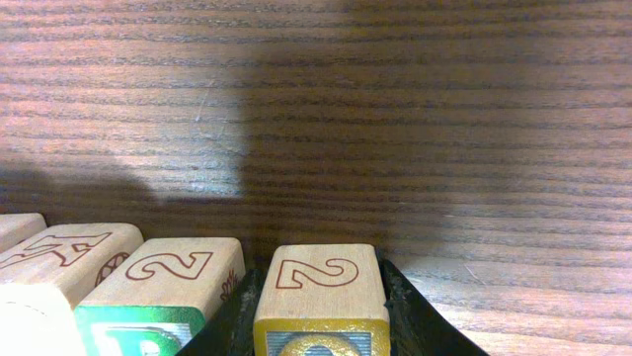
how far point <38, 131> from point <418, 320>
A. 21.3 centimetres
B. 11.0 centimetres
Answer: B
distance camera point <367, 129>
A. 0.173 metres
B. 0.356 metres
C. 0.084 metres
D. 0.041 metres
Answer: C
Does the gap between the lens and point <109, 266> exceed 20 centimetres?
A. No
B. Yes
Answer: A
